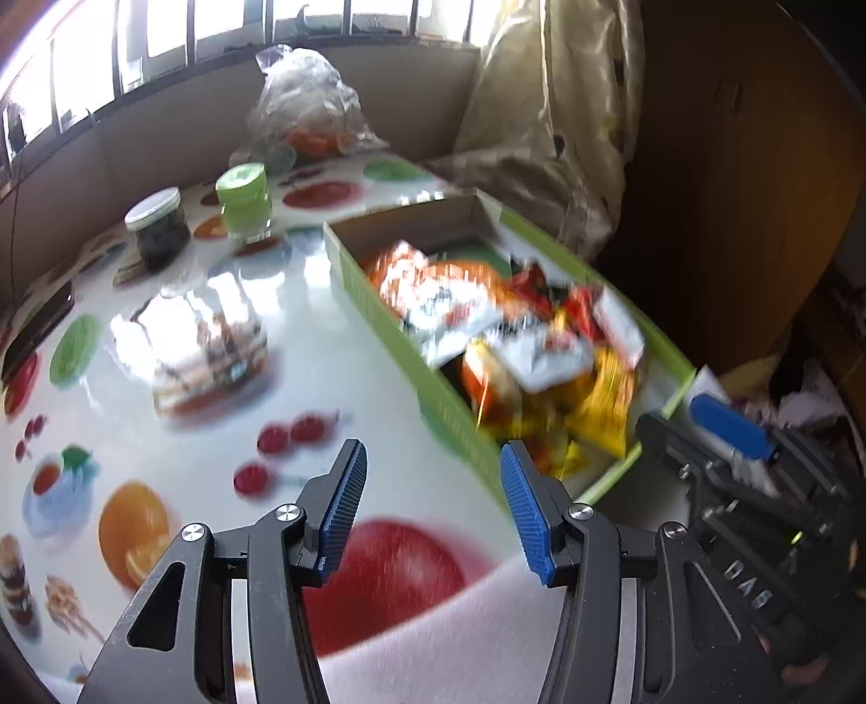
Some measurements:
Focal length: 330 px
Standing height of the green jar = 61mm
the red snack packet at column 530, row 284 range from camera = 212mm
